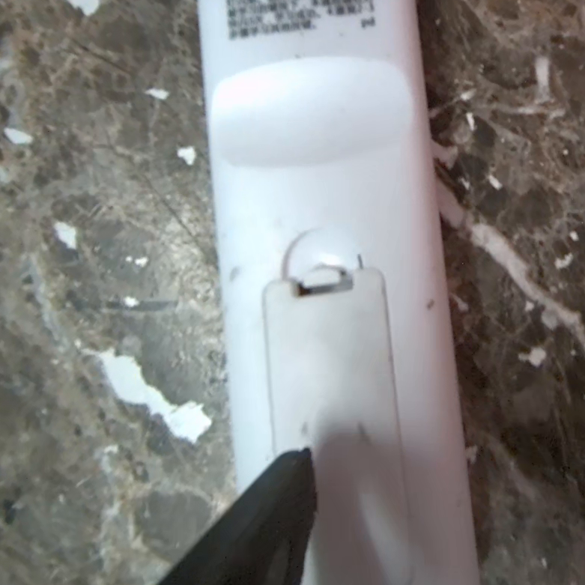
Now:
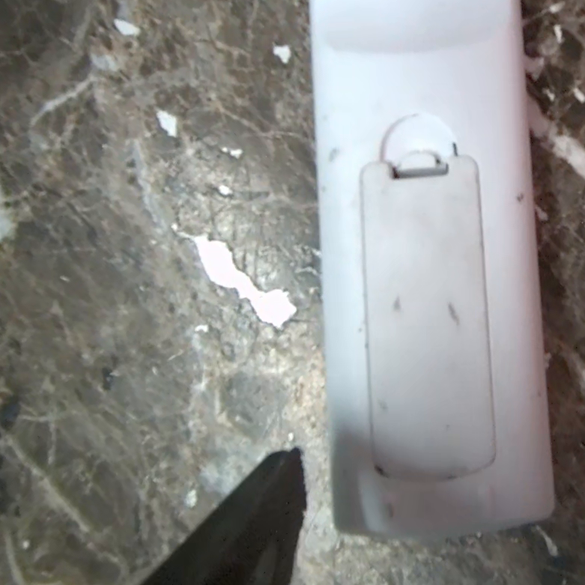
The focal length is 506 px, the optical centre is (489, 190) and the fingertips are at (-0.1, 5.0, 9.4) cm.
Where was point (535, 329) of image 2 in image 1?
[454, 435]
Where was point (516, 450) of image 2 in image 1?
[438, 566]
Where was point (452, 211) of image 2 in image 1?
[359, 327]
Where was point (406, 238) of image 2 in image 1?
[311, 359]
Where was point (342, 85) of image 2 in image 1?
[241, 201]
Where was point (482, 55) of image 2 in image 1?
[385, 163]
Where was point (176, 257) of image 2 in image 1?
[80, 375]
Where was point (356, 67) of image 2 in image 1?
[256, 182]
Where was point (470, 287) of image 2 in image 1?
[380, 404]
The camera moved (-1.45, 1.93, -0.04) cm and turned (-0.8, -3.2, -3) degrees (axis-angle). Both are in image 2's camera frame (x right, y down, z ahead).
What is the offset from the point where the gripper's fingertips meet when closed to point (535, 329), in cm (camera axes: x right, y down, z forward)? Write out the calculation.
Same point in image 1: (454, 435)
Lens distortion: small
Corrected for the turn = (454, 435) rotated by (0.8, 3.2, 3) degrees = (470, 424)
Parallax in y = 424 - 329 = 95 px
Pixels from centre = 424 - 190 = 234 px
Depth = (focal length · move down - pixels from centre · move ahead) / parallax = (506 · 1.93 - 234 · (-0.04)) / 95 = (976.58 - (-9.36)) / 95 = 985.94 / 95 = 10.4 cm
Right of the camera ≈ 1.0 cm
Down from the camera ≈ 2.7 cm
From the fingertips = (right, down, depth) - fingertips = (1.0, 2.7, 10.4) - (-0.1, 5.0, 9.4) = (1.1, -2.3, 1.0) cm
Between the fingers? no
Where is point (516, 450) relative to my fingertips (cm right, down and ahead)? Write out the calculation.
Same point in image 1: (438, 566)
Lens distortion: small
Corrected for the turn = (438, 566) rotated by (0.8, 3.2, 3) degrees = (448, 551)
Parallax in y = 551 - 450 = 101 px
Pixels from centre = 551 - 190 = 361 px
Depth = (focal length · move down - pixels from centre · move ahead) / parallax = (506 · 1.93 - 361 · (-0.04)) / 101 = (976.58 - (-14.44)) / 101 = 991.02 / 101 = 9.8 cm
Right of the camera ≈ 0.5 cm
Down from the camera ≈ 4.7 cm
From the fingertips = (right, down, depth) - fingertips = (0.5, 4.7, 9.8) - (-0.1, 5.0, 9.4) = (0.6, -0.3, 0.4) cm
Between the fingers? yes
